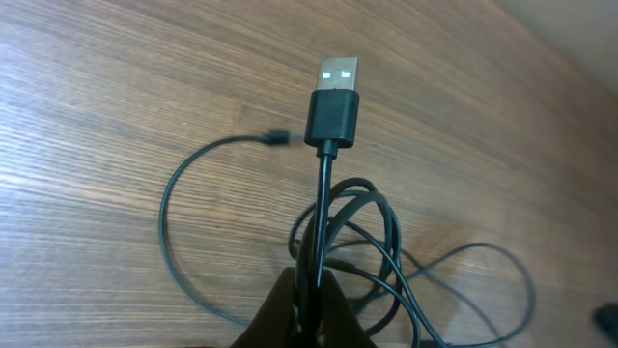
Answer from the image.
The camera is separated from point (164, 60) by 23 centimetres.
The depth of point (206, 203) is 23 centimetres.
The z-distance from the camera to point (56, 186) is 19 centimetres.
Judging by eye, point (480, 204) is 39 centimetres from the camera.
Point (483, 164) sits 40 centimetres from the camera.
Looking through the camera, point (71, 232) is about 20 centimetres away.
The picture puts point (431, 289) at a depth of 34 centimetres.
